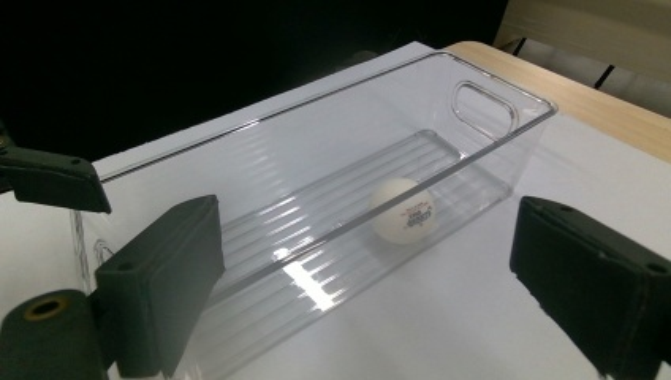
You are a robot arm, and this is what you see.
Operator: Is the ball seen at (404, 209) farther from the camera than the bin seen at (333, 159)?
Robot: No.
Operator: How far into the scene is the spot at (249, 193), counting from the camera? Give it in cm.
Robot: 24 cm.
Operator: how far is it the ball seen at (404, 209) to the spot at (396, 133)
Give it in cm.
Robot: 14 cm.
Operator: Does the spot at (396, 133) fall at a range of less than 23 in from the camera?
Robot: Yes.
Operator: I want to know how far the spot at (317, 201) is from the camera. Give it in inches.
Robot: 10 in.
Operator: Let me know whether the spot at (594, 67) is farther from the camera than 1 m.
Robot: Yes.
